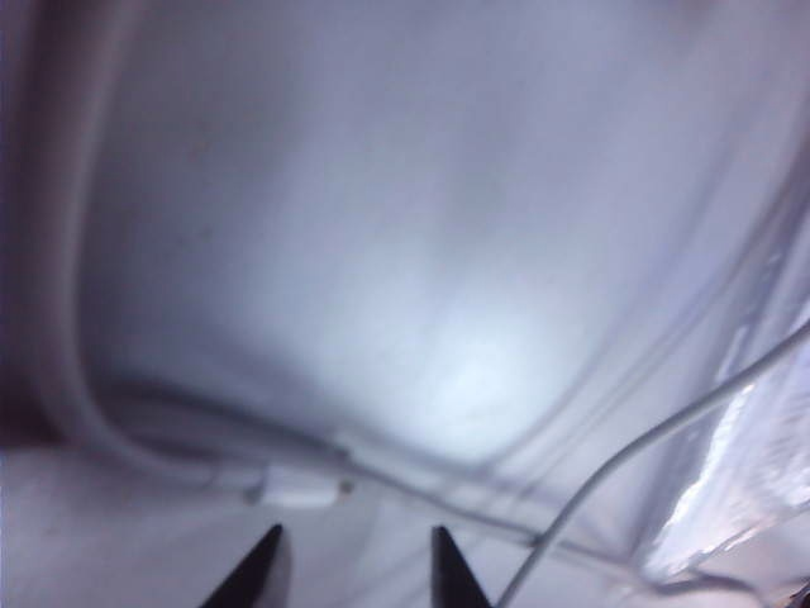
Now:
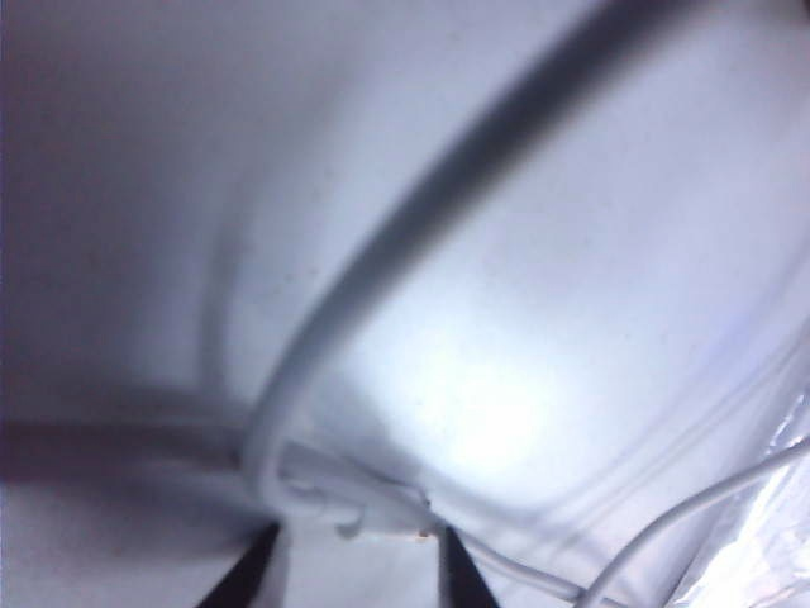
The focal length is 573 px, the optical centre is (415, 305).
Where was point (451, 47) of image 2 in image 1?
out of view
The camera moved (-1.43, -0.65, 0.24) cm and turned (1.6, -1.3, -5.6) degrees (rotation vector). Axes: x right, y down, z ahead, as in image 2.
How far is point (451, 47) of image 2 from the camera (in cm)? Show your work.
Same point in image 1: out of view, so can't triangulate
Depth by eye ≈ 6.4 cm
